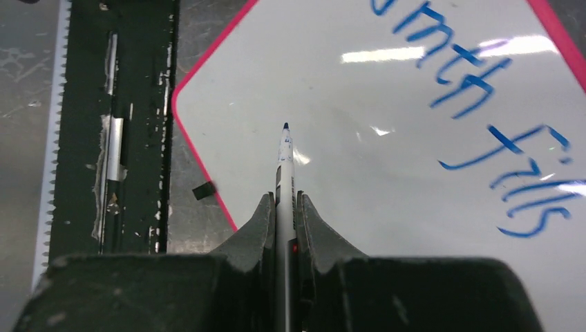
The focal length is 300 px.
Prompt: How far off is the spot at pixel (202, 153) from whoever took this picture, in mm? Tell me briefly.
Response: Measured from the camera, the spot at pixel (202, 153) is 299 millimeters away.

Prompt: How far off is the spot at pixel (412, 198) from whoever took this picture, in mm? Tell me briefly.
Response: Measured from the camera, the spot at pixel (412, 198) is 200 millimeters away.

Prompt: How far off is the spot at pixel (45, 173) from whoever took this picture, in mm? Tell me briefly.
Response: Measured from the camera, the spot at pixel (45, 173) is 322 millimeters away.

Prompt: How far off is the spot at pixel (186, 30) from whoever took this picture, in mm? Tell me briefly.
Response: Measured from the camera, the spot at pixel (186, 30) is 345 millimeters away.

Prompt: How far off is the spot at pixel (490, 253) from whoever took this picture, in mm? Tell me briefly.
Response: Measured from the camera, the spot at pixel (490, 253) is 183 millimeters away.

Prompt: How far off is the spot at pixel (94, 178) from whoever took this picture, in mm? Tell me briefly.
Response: Measured from the camera, the spot at pixel (94, 178) is 321 millimeters away.

